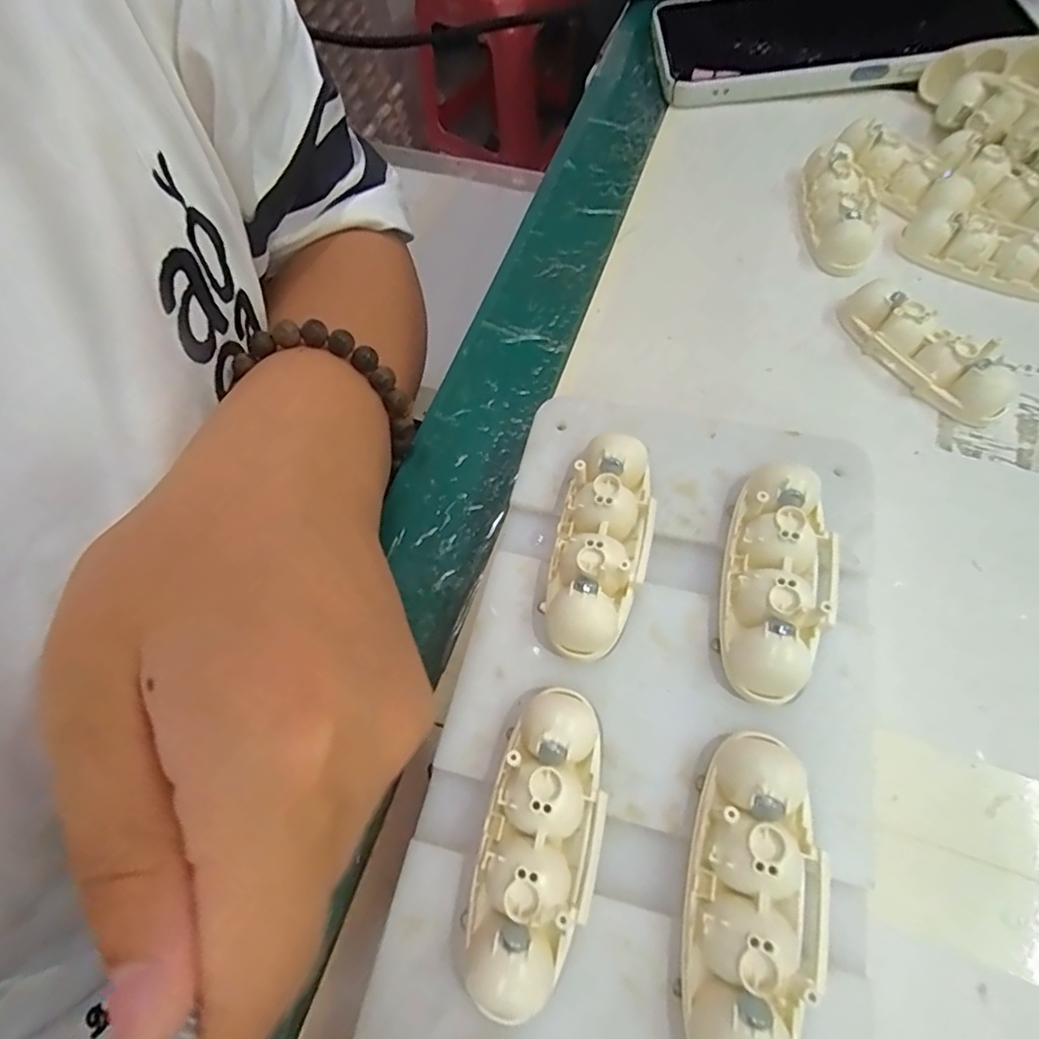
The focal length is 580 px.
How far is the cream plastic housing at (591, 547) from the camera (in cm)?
15.4
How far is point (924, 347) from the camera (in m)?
0.19
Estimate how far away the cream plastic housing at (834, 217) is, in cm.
23.0
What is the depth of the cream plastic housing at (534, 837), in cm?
12.5
